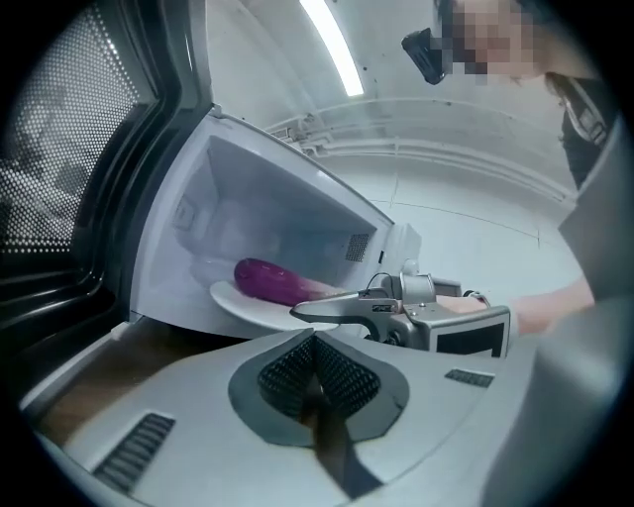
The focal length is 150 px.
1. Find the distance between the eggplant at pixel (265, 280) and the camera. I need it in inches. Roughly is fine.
Its depth is about 7in.
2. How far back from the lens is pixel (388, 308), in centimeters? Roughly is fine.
12cm.
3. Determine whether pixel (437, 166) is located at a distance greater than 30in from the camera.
Yes.
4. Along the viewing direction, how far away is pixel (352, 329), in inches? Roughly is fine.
Its depth is about 9in.
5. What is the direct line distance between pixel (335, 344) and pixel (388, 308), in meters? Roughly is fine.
0.07m or so.
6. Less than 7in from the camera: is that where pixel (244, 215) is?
No.
